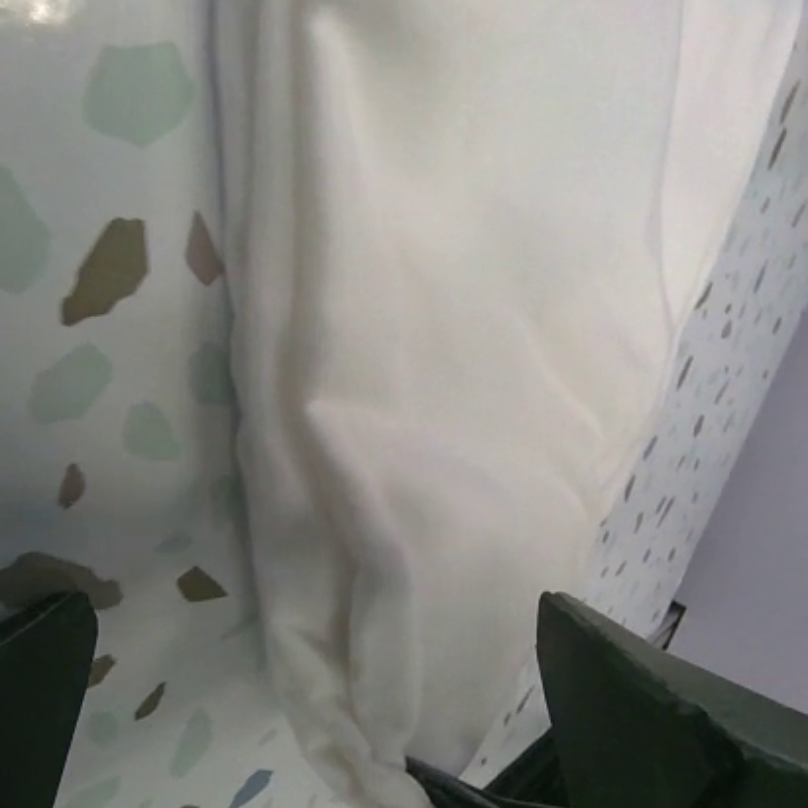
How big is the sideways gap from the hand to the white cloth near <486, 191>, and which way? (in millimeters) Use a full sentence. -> The side-to-side move that centers the gripper on the white cloth near <486, 191> is 38 millimeters right.
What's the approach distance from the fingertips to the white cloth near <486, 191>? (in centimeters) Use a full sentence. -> The axial distance from the jaws to the white cloth near <486, 191> is 7.8 centimeters.
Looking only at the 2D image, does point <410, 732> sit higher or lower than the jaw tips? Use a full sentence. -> In the 2D image, point <410, 732> appears lower than the jaw tips.
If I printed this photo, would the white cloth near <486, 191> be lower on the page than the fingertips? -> No.
